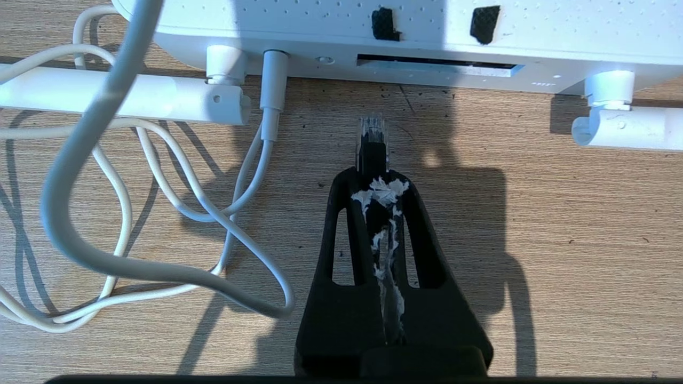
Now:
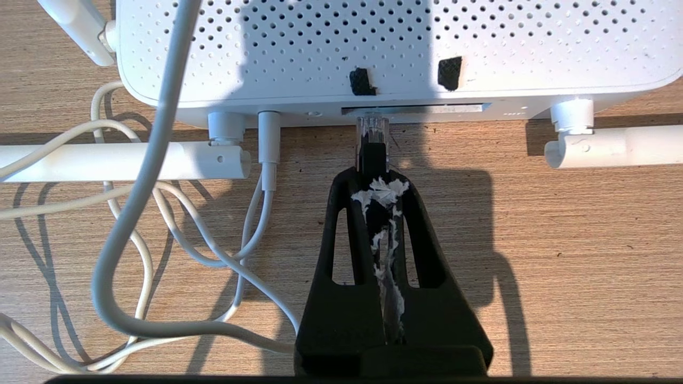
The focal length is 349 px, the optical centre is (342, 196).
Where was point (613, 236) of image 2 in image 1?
[629, 227]
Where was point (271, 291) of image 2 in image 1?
[261, 254]
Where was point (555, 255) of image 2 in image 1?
[567, 241]
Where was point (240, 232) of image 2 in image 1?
[233, 187]
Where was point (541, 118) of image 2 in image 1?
[569, 94]
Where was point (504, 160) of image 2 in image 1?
[524, 136]
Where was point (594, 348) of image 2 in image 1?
[595, 341]
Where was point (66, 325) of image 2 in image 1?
[33, 272]
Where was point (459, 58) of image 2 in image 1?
[496, 8]
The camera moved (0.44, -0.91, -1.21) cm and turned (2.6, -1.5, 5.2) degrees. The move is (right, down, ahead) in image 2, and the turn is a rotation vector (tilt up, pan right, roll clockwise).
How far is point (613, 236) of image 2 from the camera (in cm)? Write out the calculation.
In image 1: (629, 227)
Lens distortion: small
With the camera's turn undone = (629, 227) rotated by (-2.6, 1.5, -5.2) degrees = (648, 217)
Disparity in x = 648 - 613 = 35 px
Pixels from centre = 648 - 342 = 306 px
Depth = (focal length * move right - pixels from centre * move ahead) / disparity = (349 * 0.44 - 306 * (-1.21)) / 35 = (153.56 - (-370.26)) / 35 = 523.82 / 35 = 15.0 cm
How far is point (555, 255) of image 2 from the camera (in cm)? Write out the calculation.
In image 1: (567, 241)
Lens distortion: small
With the camera's turn undone = (567, 241) rotated by (-2.6, 1.5, -5.2) degrees = (585, 237)
Disparity in x = 585 - 555 = 30 px
Pixels from centre = 585 - 342 = 243 px
Depth = (focal length * move right - pixels from centre * move ahead) / disparity = (349 * 0.44 - 243 * (-1.21)) / 30 = (153.56 - (-294.03)) / 30 = 447.59 / 30 = 14.9 cm
